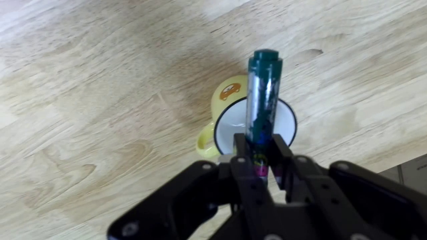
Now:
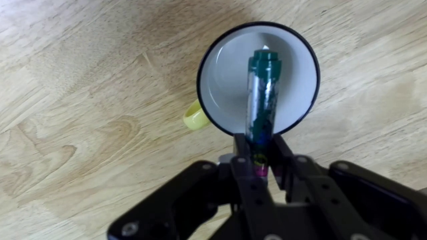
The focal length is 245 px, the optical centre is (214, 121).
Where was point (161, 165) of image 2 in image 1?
[168, 175]
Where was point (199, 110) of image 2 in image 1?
[210, 146]
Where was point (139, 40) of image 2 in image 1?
[154, 83]
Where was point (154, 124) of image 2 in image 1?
[164, 145]
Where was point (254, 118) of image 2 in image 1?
moved
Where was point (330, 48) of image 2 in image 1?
[300, 89]
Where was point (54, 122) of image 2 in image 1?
[76, 147]
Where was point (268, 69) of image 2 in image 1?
moved
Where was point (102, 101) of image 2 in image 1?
[120, 129]
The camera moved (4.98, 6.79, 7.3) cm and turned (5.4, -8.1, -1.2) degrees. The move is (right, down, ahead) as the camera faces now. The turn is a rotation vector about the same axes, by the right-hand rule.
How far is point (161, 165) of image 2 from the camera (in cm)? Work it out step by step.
Match in image 1: (168, 175)
Lens distortion: small
Corrected for the turn = (168, 175) rotated by (-5.4, 8.1, 1.2) degrees = (201, 198)
Disparity in x = 201 - 161 = 40 px
Pixels from centre = 201 - 214 = -13 px
Depth = (focal length * move right - pixels from centre * move ahead) / disparity = (245 * 4.98 - (-13) * 7.3) / 40 = (1220.1 - (-94.9)) / 40 = 1315 / 40 = 32.9 cm
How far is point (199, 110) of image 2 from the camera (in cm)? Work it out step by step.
Match in image 1: (210, 146)
Lens distortion: small
Corrected for the turn = (210, 146) rotated by (-5.4, 8.1, 1.2) degrees = (244, 170)
Disparity in y = 170 - 110 = 60 px
Pixels from centre = 170 - 121 = 49 px
Depth = (focal length * move down - pixels from centre * move ahead) / disparity = (245 * 6.79 - 49 * 7.3) / 60 = (1663.55 - 357.7) / 60 = 1305.85 / 60 = 21.8 cm
